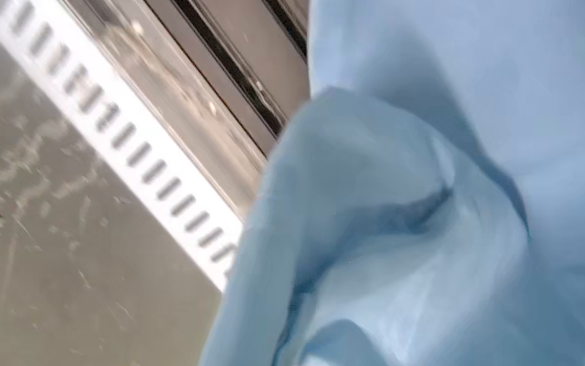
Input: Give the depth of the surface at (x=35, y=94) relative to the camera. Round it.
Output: 20 centimetres
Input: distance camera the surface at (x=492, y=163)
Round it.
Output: 17 centimetres
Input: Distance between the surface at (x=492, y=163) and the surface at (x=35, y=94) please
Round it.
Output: 21 centimetres
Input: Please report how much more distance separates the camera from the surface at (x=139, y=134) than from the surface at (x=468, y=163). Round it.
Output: 3 centimetres
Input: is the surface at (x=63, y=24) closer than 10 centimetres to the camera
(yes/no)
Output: no
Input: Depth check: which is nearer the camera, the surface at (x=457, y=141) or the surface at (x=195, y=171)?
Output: the surface at (x=457, y=141)
